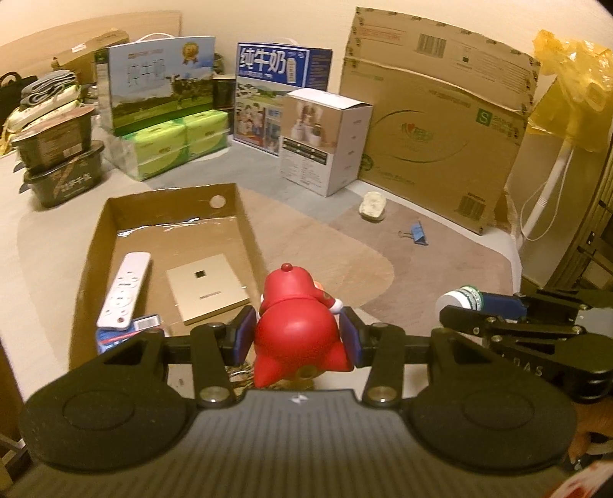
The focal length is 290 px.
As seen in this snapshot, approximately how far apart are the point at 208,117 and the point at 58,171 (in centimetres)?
36.6

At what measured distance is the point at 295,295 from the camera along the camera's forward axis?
146 mm

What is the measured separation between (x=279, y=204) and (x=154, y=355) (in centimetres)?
45.8

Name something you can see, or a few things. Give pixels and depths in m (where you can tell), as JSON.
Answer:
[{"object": "gold flat box", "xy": [207, 293], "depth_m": 0.331}, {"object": "open cardboard tray", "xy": [242, 217]}, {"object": "white remote", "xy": [125, 291], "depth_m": 0.283}, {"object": "blue-white packet", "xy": [115, 337]}]

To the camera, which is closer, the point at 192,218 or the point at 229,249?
the point at 229,249

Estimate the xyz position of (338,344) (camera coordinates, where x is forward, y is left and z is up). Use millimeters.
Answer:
(129, -18, -48)

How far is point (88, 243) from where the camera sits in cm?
37.7

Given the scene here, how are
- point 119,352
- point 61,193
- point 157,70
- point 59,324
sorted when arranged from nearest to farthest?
point 119,352
point 59,324
point 61,193
point 157,70

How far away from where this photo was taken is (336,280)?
390 millimetres

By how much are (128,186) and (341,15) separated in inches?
43.60

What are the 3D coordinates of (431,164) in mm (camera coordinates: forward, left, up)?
(522, -269, 160)

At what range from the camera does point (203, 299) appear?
32.4cm

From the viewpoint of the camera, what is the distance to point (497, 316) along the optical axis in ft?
0.496

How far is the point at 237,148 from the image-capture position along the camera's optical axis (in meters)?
0.693

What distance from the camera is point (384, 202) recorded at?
504mm

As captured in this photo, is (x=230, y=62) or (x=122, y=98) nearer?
(x=122, y=98)

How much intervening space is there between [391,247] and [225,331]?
40.3cm

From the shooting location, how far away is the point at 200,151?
625 mm
